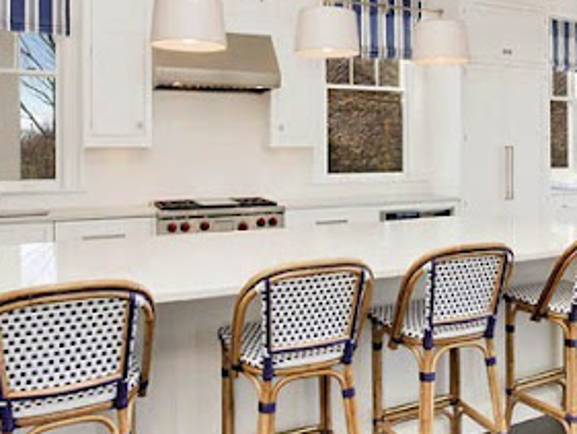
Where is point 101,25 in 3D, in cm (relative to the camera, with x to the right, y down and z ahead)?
(-119, -127, 449)

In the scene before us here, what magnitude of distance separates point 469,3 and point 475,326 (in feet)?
11.6

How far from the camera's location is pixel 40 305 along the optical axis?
72.3 inches

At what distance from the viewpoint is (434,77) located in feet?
18.1

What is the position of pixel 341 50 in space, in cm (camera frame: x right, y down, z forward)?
(23, -70, 270)

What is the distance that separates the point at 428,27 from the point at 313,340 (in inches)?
63.4

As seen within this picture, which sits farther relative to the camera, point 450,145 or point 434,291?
point 450,145

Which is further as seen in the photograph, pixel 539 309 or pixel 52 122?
pixel 52 122

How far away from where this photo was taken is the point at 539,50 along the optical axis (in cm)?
534

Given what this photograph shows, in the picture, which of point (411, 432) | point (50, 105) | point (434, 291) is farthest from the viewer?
point (50, 105)

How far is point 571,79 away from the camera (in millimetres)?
6211

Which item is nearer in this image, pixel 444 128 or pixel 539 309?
pixel 539 309

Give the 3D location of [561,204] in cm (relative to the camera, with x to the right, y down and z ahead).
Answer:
(254, -10, 570)

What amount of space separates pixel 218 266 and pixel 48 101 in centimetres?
301

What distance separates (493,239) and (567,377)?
2.15ft

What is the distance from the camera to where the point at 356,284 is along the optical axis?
7.00 feet

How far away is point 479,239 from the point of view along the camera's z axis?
2.71 m

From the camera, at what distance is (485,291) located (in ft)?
7.71

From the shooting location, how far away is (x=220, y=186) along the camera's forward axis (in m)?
5.11

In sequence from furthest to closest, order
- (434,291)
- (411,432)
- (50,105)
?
1. (50,105)
2. (411,432)
3. (434,291)

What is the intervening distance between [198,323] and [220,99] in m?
2.86

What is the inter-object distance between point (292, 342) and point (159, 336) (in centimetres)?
57

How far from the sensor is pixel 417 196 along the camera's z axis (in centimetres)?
535
